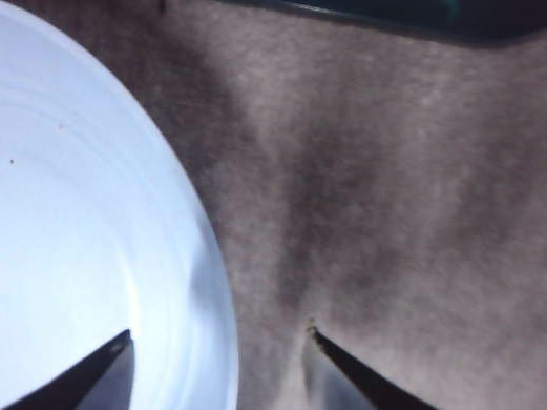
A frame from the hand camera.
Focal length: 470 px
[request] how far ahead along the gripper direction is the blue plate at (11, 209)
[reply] 51mm along the approach axis.
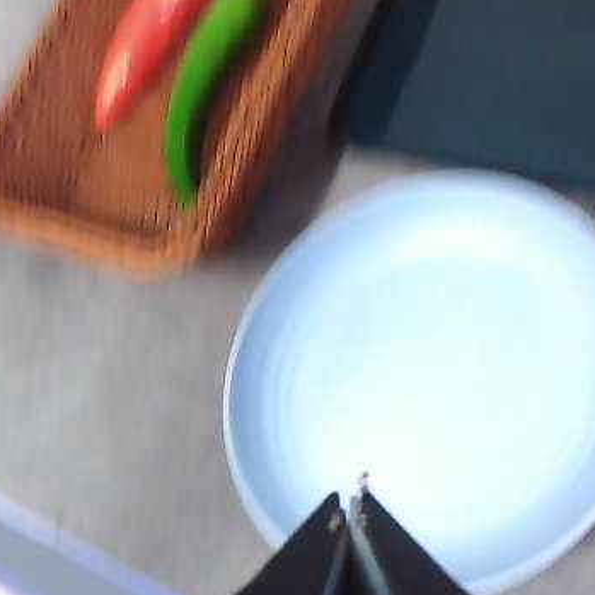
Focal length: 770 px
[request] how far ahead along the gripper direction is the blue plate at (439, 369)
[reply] 235mm along the approach axis.
